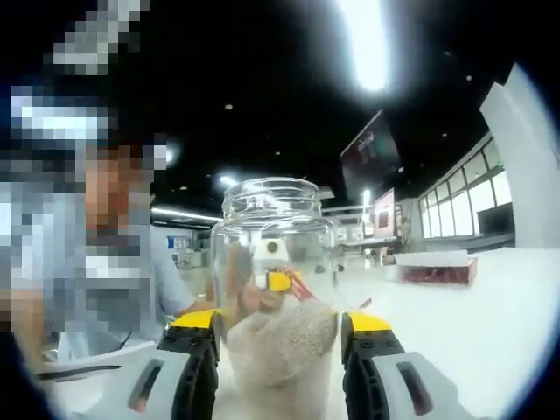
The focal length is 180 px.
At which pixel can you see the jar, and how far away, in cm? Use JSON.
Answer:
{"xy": [278, 289], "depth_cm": 8.1}

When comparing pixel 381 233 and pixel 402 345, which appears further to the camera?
pixel 381 233

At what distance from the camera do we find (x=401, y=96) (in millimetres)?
1559

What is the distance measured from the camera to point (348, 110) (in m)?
2.046

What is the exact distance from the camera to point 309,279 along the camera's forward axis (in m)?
0.084

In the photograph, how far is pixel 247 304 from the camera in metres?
0.082

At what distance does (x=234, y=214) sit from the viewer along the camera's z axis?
8.7 centimetres

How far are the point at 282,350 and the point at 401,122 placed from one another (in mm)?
3243

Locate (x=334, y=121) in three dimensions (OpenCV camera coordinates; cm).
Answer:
(79.6, -156.0, 228.9)

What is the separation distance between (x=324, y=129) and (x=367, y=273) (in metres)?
2.533

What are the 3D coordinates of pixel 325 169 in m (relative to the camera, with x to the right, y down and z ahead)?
(0.964, -1.261, 3.750)

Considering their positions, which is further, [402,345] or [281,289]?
[402,345]

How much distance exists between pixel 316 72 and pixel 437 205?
5.101 meters

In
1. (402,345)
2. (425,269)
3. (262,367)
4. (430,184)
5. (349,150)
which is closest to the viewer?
(262,367)

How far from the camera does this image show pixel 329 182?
442.6 cm

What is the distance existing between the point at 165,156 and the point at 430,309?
12.235 feet

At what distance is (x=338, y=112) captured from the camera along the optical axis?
6.905 ft

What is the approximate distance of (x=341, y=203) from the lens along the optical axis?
563.0cm
